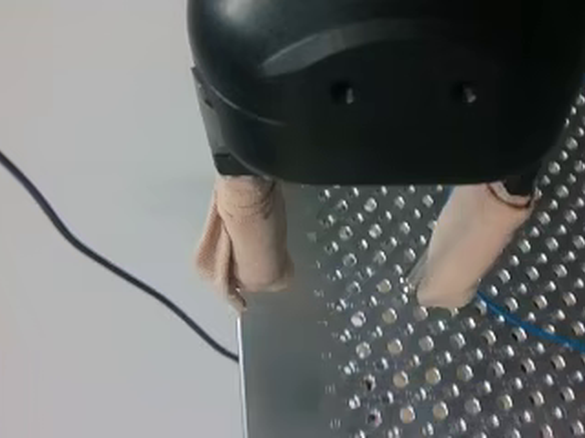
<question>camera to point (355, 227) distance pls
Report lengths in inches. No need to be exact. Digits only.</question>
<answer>15</answer>
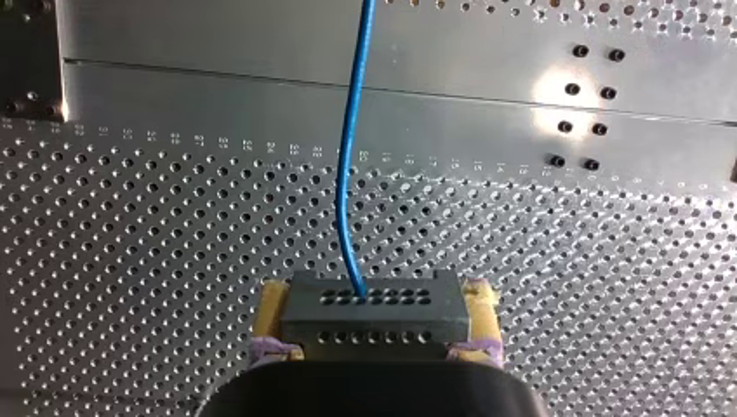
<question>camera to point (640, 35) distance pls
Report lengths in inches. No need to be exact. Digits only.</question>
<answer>17</answer>
